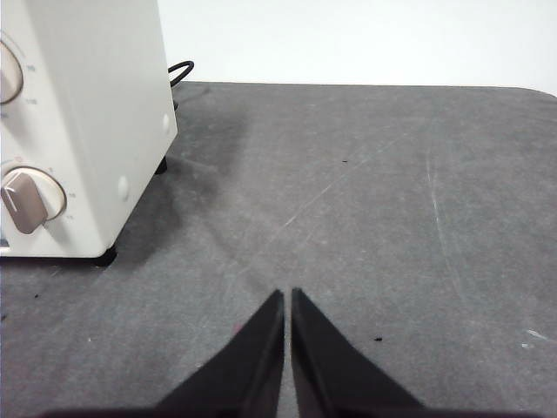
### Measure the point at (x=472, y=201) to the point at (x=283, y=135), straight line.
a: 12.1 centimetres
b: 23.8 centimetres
b

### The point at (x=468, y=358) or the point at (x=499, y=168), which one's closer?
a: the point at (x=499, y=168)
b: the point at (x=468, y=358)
b

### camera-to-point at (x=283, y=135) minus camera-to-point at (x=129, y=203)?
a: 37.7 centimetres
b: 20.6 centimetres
b

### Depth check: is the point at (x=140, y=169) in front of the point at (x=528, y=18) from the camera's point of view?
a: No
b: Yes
b

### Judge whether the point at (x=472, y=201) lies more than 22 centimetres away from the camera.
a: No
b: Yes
b

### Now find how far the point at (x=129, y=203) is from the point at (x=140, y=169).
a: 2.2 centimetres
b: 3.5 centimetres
b

